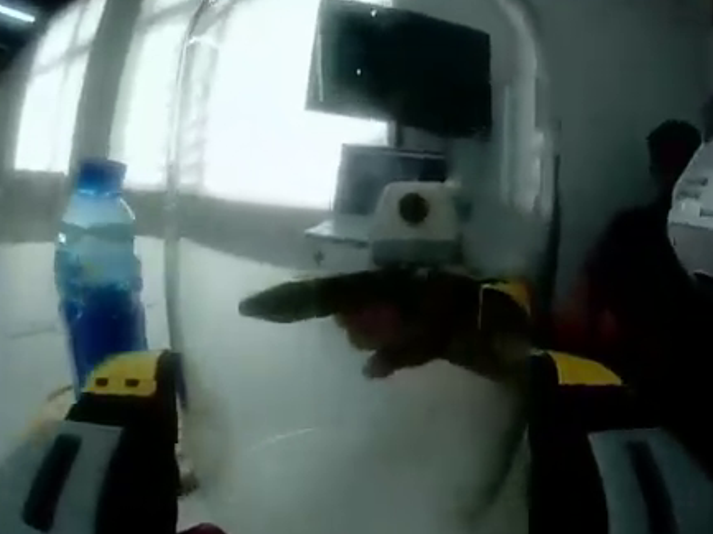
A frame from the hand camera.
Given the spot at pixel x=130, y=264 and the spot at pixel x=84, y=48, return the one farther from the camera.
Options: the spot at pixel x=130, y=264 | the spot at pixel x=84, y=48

the spot at pixel x=84, y=48

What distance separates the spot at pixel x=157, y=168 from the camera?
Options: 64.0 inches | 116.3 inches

64.0 inches

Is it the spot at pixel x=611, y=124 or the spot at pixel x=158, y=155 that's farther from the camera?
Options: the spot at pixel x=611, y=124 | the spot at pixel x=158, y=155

the spot at pixel x=158, y=155

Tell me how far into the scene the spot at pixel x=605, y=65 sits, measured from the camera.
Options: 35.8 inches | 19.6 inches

35.8 inches

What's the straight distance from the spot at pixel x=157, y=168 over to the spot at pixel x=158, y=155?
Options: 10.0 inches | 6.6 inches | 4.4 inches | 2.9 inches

2.9 inches

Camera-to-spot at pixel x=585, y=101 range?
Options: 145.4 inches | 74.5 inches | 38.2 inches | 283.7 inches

38.2 inches

